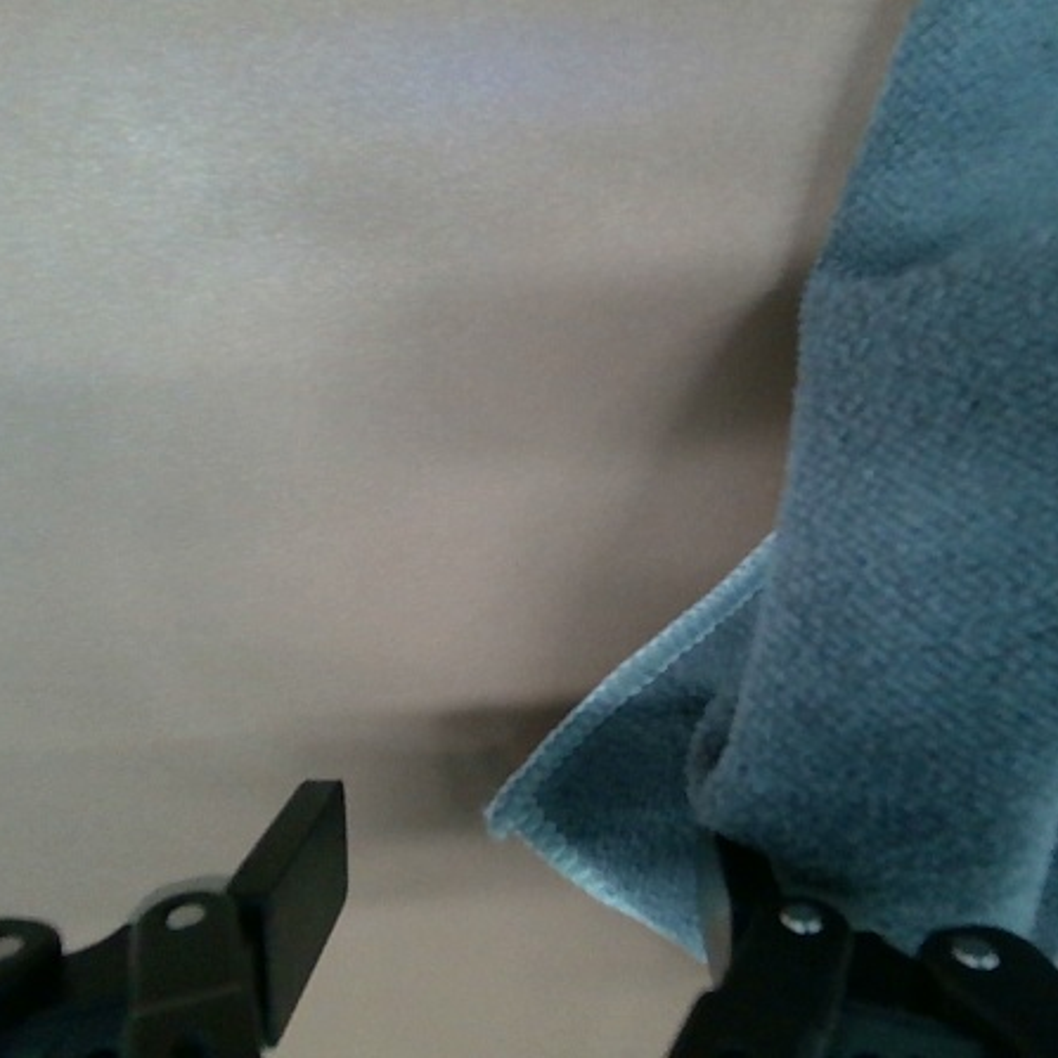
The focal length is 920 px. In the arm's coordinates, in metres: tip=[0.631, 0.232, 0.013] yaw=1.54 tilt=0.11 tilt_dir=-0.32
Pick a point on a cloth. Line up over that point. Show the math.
Cloth: pixel (1026, 642)
Spot straight below the gripper: (529, 814)
Gap right in the picture ≈ 0.069 m
Gap up in the picture ≈ 0.048 m
Picture right, in the arm's axes = (cos(yaw), sin(yaw)) = (cos(1.54), sin(1.54)) = (0.031, 1.000)
Picture up, in the arm's axes = (-sin(yaw), cos(yaw)) = (-1.000, 0.031)
Move = gap right * picture right + gap up * picture up = 0.069 * (0.031, 1.000) + 0.048 * (-1.000, 0.031) = (-0.046, 0.070) m
Target = tip + move = (0.631, 0.232) + (-0.046, 0.070) = (0.585, 0.302) m
Length of the move = sqrt((-0.046)^2 + 0.070^2) = 0.084 m
Lined up to begin with (within 0.02 m)? 0.084 >= 0.02, so no
